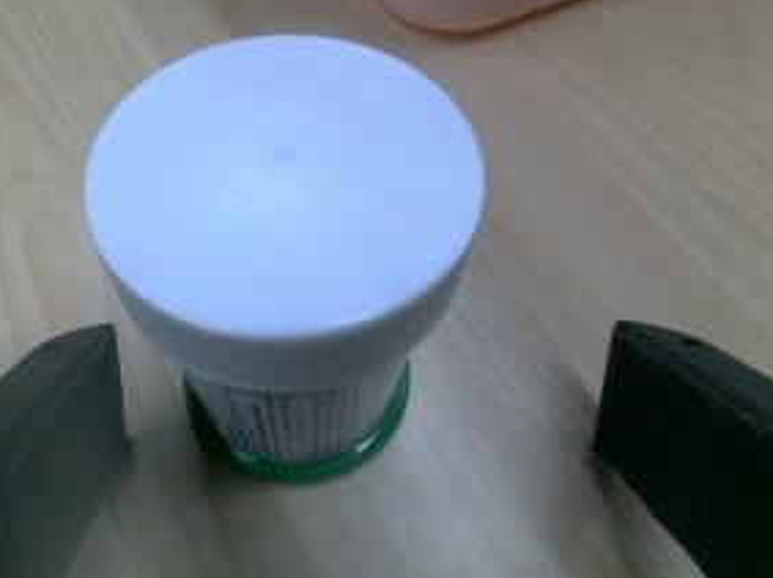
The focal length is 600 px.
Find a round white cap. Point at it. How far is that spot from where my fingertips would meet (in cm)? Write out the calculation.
Where the fingertips would meet: at (353, 354), depth ≈ 11.2 cm
Round white cap: at (283, 176), depth ≈ 6.0 cm
Forward = object depth − fingertip depth = 6.0 − 11.2 = -5.2 cm
Right of the fingertips ≈ -1.1 cm
Down from the fingertips ≈ -2.1 cm
Straight-line distance = √(forward² + right² + down²) = √((-5.2)² + (-1.1)² + (-2.1)²) = 5.7 cm
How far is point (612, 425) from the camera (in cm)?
8.7
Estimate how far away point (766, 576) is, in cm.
6.1
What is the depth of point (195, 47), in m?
0.152
